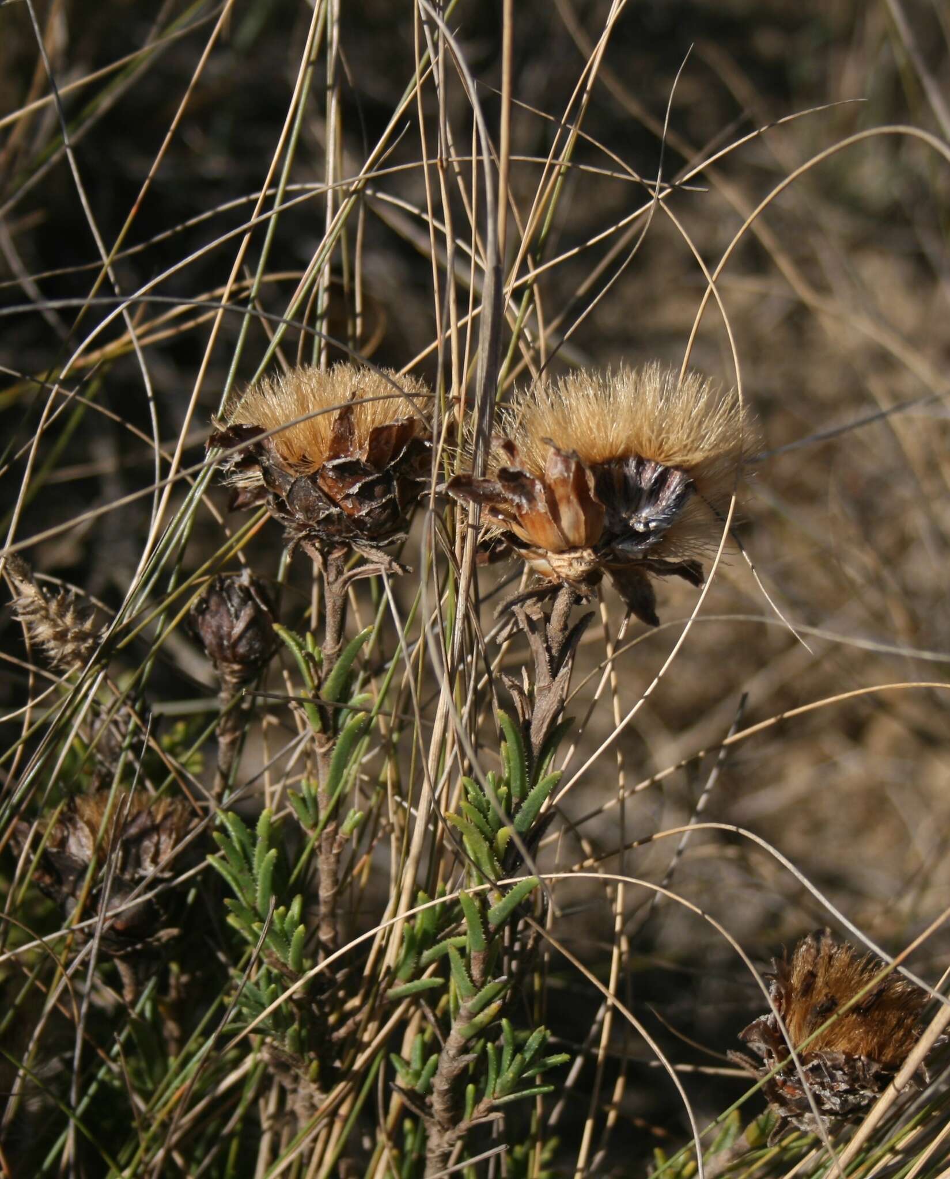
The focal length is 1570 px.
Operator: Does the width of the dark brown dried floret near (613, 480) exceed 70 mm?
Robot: no
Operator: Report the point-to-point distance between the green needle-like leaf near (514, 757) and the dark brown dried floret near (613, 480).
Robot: Roughly 35 mm in a straight line.
